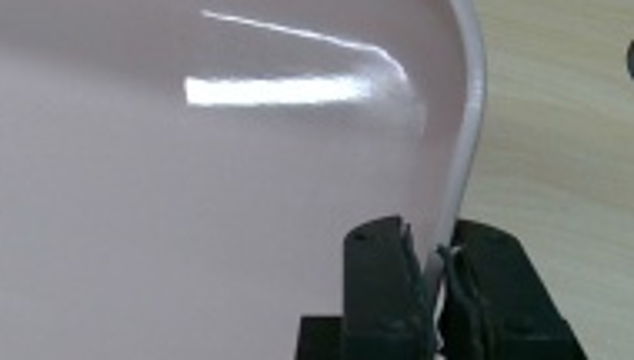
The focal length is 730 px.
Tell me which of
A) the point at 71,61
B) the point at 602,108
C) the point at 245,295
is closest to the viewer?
the point at 245,295

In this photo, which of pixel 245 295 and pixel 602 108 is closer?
pixel 245 295

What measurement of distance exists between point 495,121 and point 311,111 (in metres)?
0.16

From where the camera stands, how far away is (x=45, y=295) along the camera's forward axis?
0.660 feet

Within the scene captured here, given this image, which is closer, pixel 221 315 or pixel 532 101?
pixel 221 315

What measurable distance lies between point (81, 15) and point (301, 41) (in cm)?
6.3

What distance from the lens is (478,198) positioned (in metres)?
0.30

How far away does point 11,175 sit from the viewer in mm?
211

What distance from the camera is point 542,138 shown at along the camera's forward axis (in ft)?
1.01

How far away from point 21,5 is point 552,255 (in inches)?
8.10

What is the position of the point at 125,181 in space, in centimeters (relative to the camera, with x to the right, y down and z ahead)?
(-5.1, 0.1, 19.8)

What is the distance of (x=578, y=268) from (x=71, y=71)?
0.644 feet

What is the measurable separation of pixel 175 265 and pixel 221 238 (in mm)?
15

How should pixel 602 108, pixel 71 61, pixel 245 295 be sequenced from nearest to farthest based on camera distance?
pixel 245 295, pixel 71 61, pixel 602 108

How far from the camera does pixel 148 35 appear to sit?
0.20 metres

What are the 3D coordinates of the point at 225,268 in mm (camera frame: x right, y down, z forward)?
(-23, 23, 185)

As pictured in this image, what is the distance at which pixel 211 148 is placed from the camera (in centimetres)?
19.1

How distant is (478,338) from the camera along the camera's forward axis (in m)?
0.08

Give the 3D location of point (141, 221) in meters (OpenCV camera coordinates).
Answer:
(-0.046, 0.011, 0.195)

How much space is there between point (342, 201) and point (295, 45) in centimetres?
4.1

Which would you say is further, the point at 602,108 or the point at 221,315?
the point at 602,108

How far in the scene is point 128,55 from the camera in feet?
0.65

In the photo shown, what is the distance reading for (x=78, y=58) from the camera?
0.20 m
